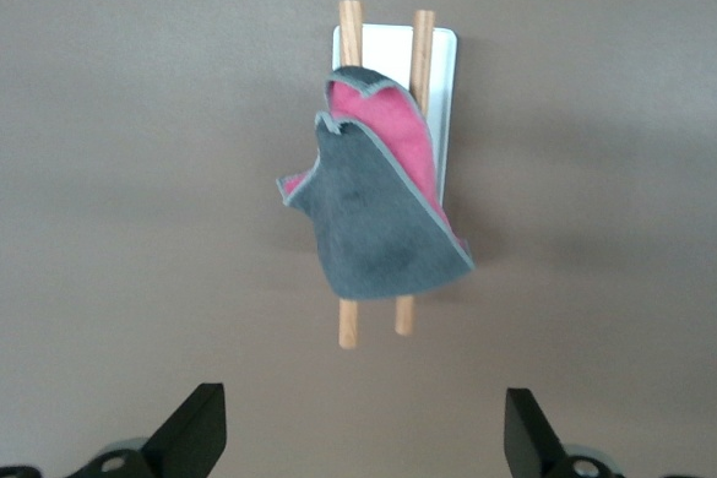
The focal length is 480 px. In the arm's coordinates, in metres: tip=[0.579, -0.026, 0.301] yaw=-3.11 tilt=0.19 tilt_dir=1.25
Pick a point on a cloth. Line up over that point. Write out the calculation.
Cloth: pixel (387, 242)
Going straight down, the gripper lands at: (397, 252)
Offset right in the image ≈ -0.007 m
Offset up in the image ≈ 0.008 m
Image right, in the arm's axes = (cos(yaw), sin(yaw)) = (cos(-3.11), sin(-3.11)) = (-1.000, -0.032)
Image up, in the arm's axes = (-sin(yaw), cos(yaw)) = (0.032, -1.000)
Move = offset right × image right + offset up × image up = -0.007 × (-1.000, -0.032) + 0.008 × (0.032, -1.000) = (0.007, -0.008) m
New position = tip + move = (0.579, -0.026) + (0.007, -0.008) = (0.586, -0.034) m
Distance to move = √(0.007² + (-0.008)²) = 0.011 m
Already lined up (within 0.02 m)? 0.011 < 0.02, so yes
